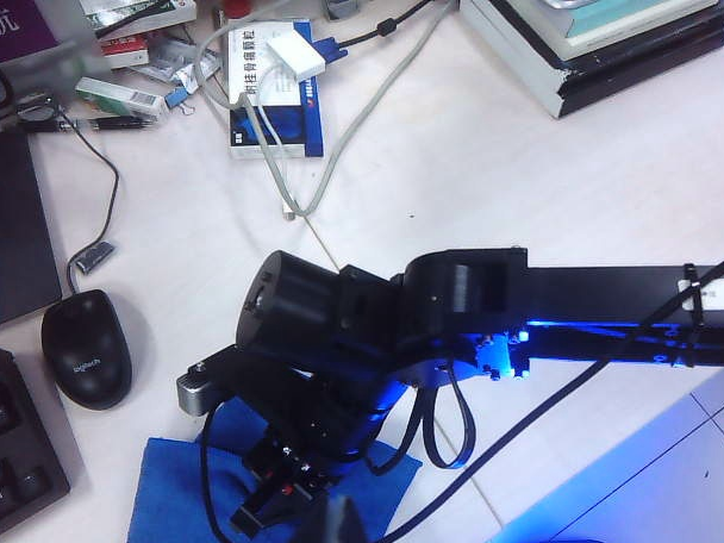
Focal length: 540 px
Along the gripper's forward direction, how far do the fingertips have left to the keyboard at (x=32, y=481)? 21.8 cm
What forward advance puts the fingertips level with the black mouse? 30.5 cm
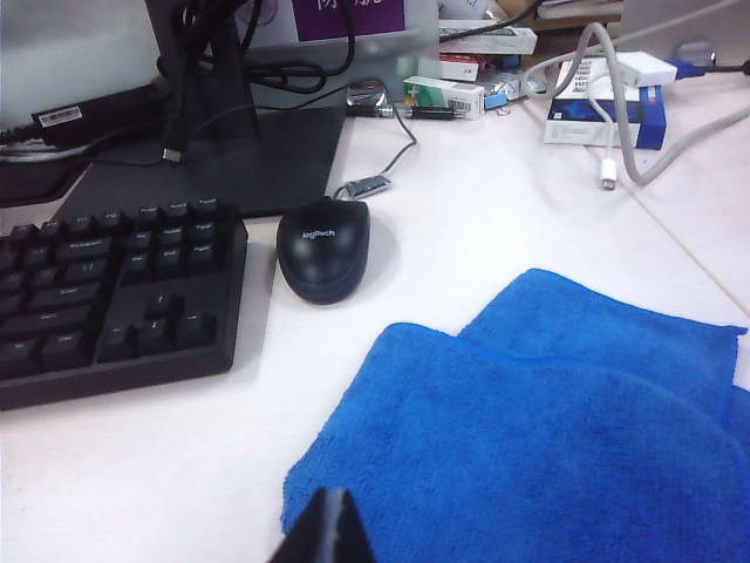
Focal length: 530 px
Along the gripper's forward direction, how far do the fingertips have left to the blue rag at (x=472, y=452)? 9.2 cm
What forward advance puts the fingertips level with the black mouse? 24.0 cm
